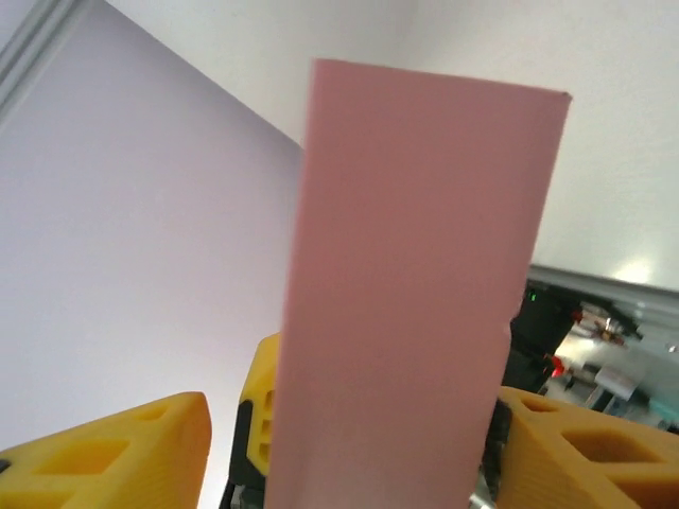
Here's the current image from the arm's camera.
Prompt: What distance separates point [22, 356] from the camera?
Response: Approximately 670 mm.

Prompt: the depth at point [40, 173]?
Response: Its depth is about 656 mm.

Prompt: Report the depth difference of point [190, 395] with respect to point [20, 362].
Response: Estimated -582 mm.

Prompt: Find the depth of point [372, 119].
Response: About 65 mm from the camera.

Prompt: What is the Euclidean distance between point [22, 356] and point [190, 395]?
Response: roughly 773 mm

